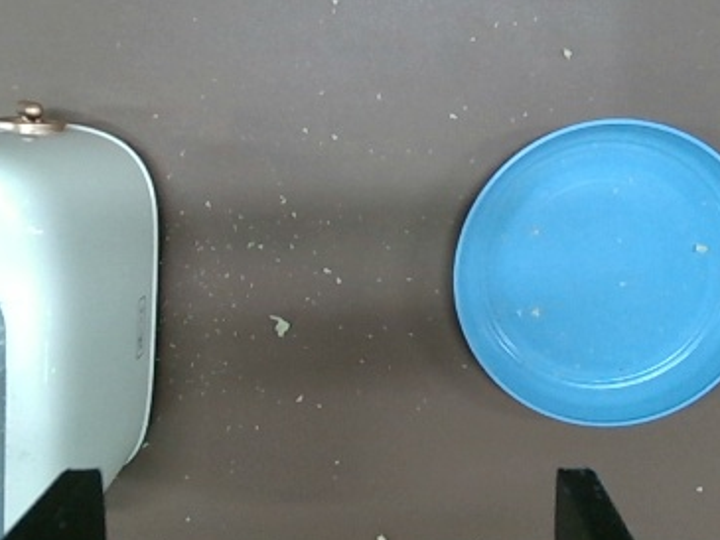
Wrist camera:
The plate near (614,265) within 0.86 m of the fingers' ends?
Yep
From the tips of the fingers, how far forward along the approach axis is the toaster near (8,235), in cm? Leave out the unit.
17.0
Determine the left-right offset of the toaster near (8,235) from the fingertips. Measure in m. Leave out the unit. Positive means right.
-0.152
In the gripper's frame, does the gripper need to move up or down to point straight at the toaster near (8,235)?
up
